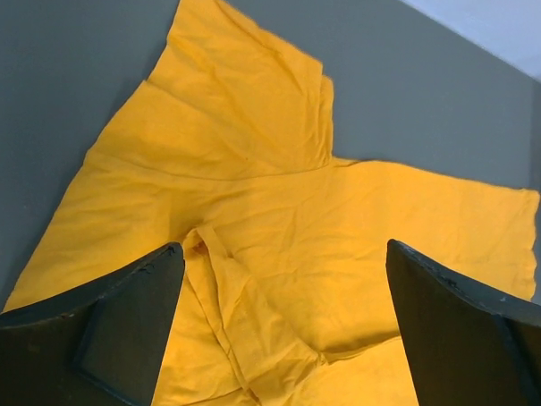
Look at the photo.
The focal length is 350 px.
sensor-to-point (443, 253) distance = 41.8 centimeters.
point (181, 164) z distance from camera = 25.9 centimeters.
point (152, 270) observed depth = 11.6 centimeters.
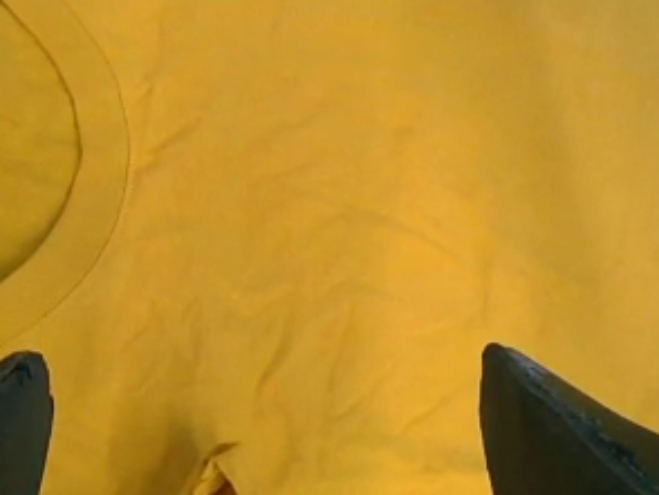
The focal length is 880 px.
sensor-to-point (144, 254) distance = 34.2 centimeters.
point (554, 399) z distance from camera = 11.7 centimeters.
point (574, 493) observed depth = 10.4 centimeters.
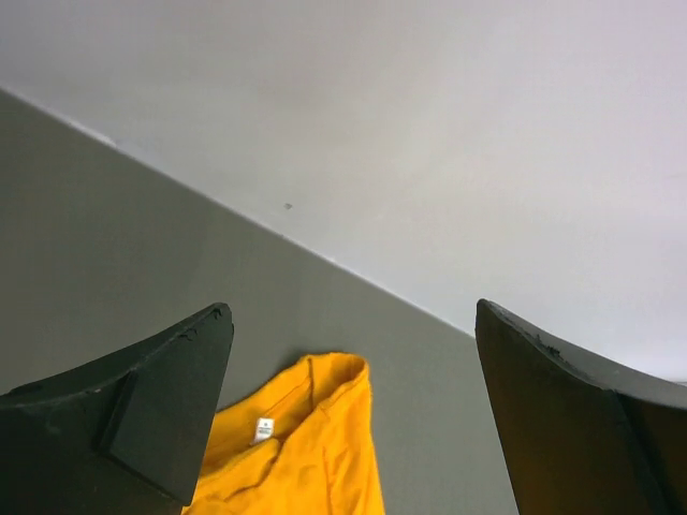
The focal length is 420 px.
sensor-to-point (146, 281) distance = 24.7 centimeters.
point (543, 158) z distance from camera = 21.7 centimeters.
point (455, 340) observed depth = 54.5 centimeters.
